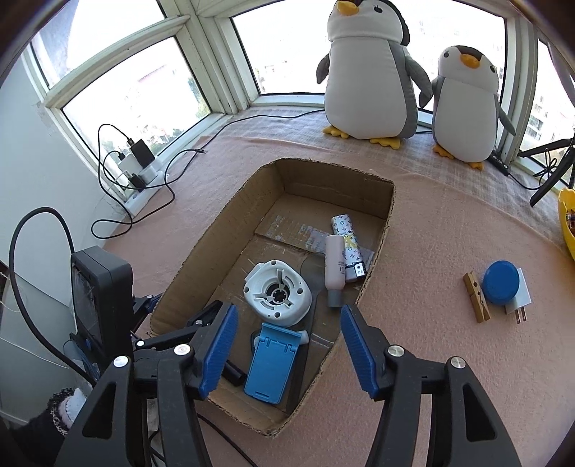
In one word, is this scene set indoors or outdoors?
Indoors
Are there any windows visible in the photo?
Yes, there are windows.
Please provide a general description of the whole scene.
An open cardboard box holding several small items, including a round white object and a blue object, rests on a pinkish-brown fabric surface. Two penguin plush toys sit near the windows in the background, and a few small objects lie to the right of the box. Black gripper jaws with blue tips extend into the view from the bottom of the photo.
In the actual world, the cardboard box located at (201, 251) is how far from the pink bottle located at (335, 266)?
The actual distance between the cardboard box located at (201, 251) and the pink bottle located at (335, 266) is close to 14.3 cm.
